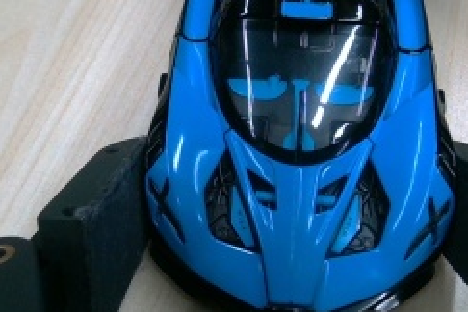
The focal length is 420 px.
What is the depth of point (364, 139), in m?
0.081
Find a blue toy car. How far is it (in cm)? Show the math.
Position in the image: (299, 187)
Edges: (155, 119), (443, 119)
Size in the image = 443 − 155 = 288 px
Real size ≈ 5.8 cm
Depth = focal length × real size ÷ size in the image = 420 × 5.8 ÷ 288 = 8.5 cm
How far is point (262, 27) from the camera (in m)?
0.087
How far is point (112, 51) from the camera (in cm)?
13.3
